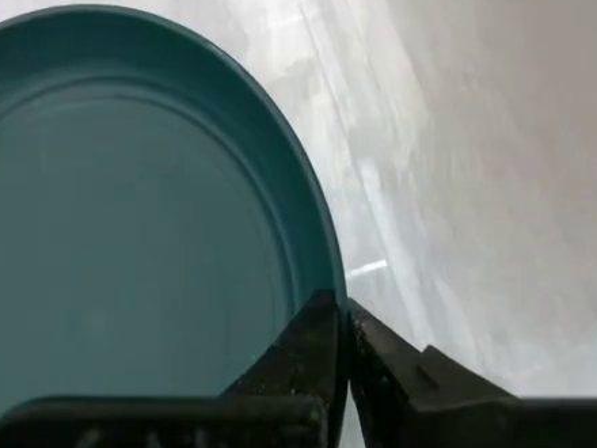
For the log: distance between point (269, 22) and point (474, 86)? Answer in cm.
9.7
I want to know how far point (19, 330) is from the camera. Answer in cm.
13.0
is point (269, 22) closer than 9 cm to the camera
(Y/N)
N.
Now find how far point (76, 291) is from point (341, 331). Answer in cm.
8.6
